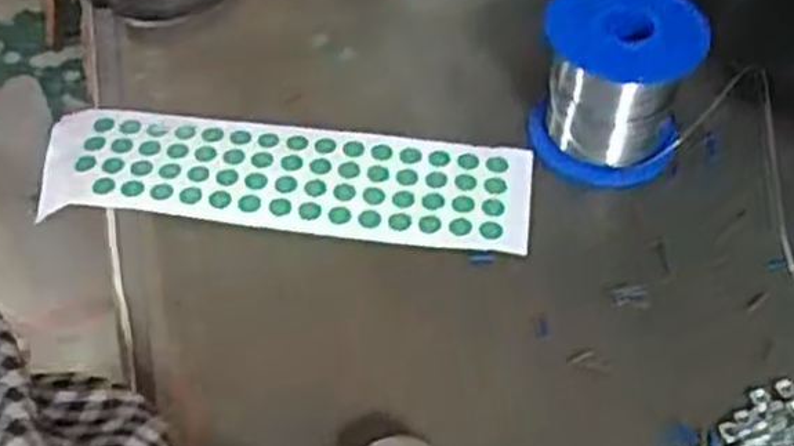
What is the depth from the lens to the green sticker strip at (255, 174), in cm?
42.9
